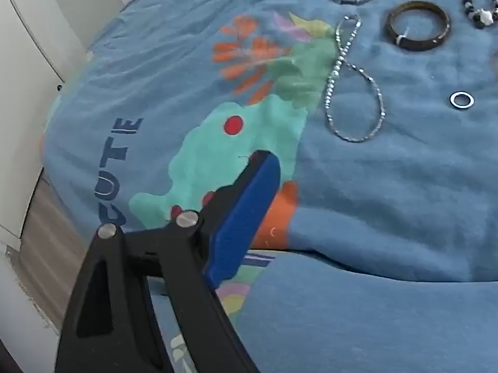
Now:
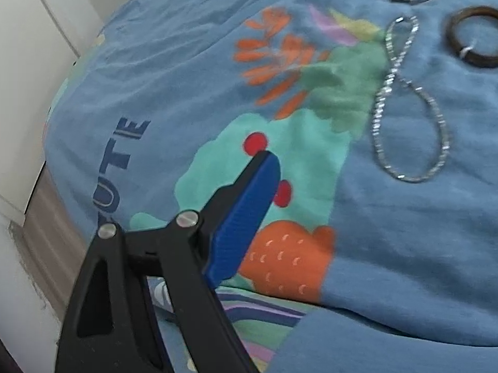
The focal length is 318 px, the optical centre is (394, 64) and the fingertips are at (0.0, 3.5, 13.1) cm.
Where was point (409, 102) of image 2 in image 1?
[354, 81]
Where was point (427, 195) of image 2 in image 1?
[368, 151]
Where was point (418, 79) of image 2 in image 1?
[360, 64]
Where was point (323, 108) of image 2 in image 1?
[285, 92]
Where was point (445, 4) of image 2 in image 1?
[385, 2]
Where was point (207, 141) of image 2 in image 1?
[194, 127]
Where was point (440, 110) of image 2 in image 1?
[378, 86]
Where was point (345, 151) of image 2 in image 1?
[303, 122]
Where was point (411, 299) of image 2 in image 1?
[360, 236]
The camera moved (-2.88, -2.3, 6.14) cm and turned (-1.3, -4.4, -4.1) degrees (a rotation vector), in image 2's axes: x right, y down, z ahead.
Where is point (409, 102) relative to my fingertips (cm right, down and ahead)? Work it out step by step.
Match in image 1: (354, 81)
Lens distortion: small
Corrected for the turn = (354, 81) rotated by (1.3, 4.4, 4.1) degrees = (378, 72)
Parallax in x = 378 - 409 = -31 px
Pixels from centre = 378 - 394 = -16 px
Depth = (focal length × move right - pixels from centre × move ahead) / parallax = (318 × (-2.88) - (-16) × 6.14) / (-31) = (-915.84 - (-98.24)) / (-31) = -817.6 / (-31) = 26.4 cm
Right of the camera = (x - centre x) × depth / focal length = (409 - 394) × 26.4 / 318 = 1.2 cm
Down from the camera = (y - centre y) × depth / focal length = (102 - 64) × 26.4 / 318 = 3.2 cm
Offset = (right, down, depth) - fingertips = (1.2, 3.2, 26.4) - (0.0, 3.5, 13.1) = (1.2, -0.3, 13.3) cm
Between the fingers? no
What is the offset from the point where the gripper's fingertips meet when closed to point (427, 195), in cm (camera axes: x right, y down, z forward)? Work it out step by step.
Match in image 1: (368, 151)
Lens distortion: too large to triangulate
Estimated depth ≈ 20.3 cm
Right of the camera ≈ 2.3 cm
Down from the camera ≈ 8.9 cm
Offset = (right, down, depth) - fingertips = (2.3, 8.9, 20.3) - (0.0, 3.5, 13.1) = (2.3, 5.4, 7.2) cm
Between the fingers? no
